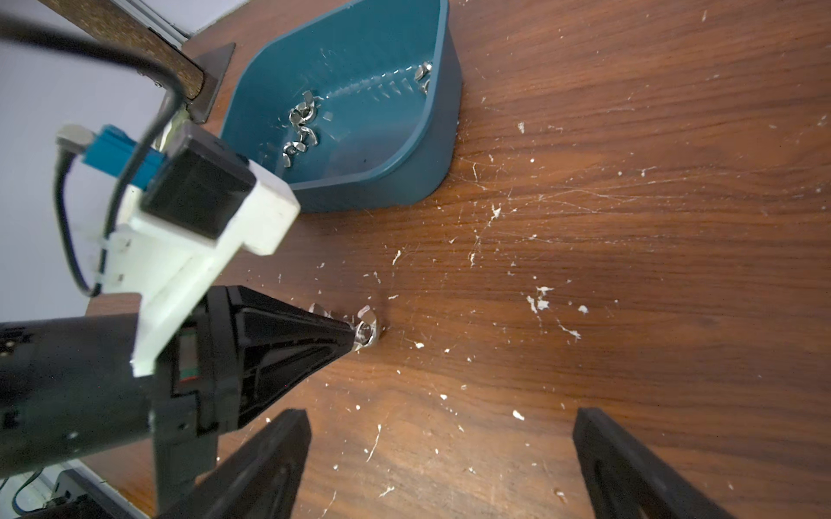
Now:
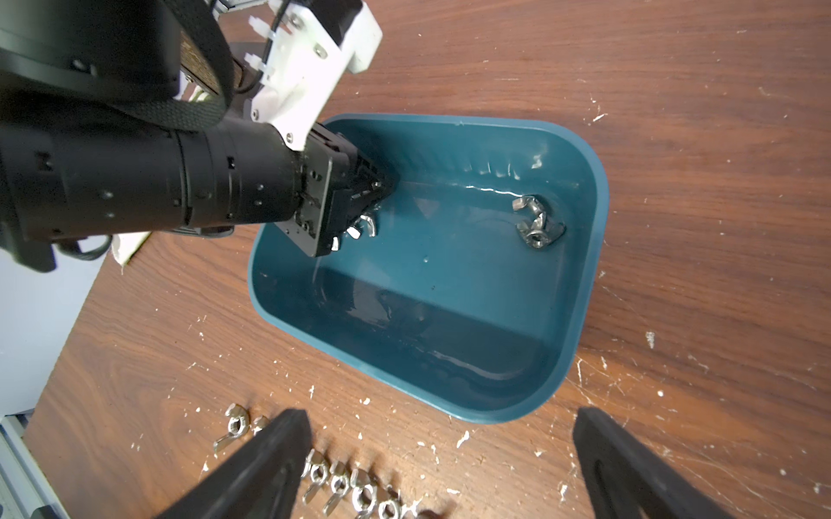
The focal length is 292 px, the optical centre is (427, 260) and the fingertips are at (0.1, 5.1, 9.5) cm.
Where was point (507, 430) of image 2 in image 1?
[428, 235]
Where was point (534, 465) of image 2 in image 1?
[449, 250]
